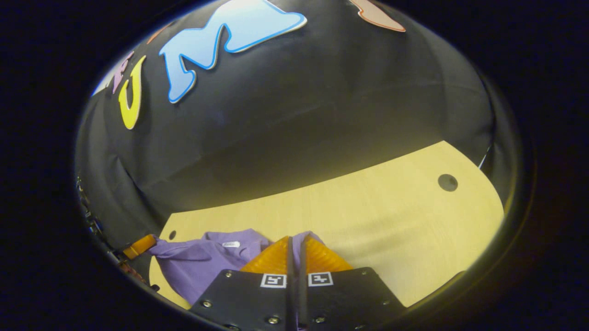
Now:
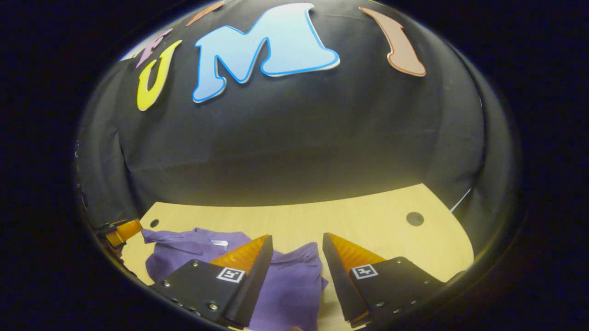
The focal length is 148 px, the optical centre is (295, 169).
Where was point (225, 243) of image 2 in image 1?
[237, 244]
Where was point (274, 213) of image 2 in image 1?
[286, 200]
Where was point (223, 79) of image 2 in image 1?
[192, 72]
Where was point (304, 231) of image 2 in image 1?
[324, 216]
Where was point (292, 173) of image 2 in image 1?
[295, 150]
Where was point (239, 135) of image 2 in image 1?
[223, 122]
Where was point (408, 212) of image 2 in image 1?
[438, 175]
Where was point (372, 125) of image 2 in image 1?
[370, 77]
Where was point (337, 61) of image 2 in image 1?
[305, 20]
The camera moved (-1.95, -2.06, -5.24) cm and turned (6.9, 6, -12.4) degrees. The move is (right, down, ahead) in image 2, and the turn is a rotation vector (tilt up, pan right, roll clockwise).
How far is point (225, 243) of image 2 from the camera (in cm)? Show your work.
Same point in image 1: (237, 244)
Lens distortion: too large to triangulate
Depth by eye ≈ 27.8 cm
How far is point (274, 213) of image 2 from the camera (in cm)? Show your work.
Same point in image 1: (286, 200)
Lens distortion: too large to triangulate
Depth by eye ≈ 36.5 cm
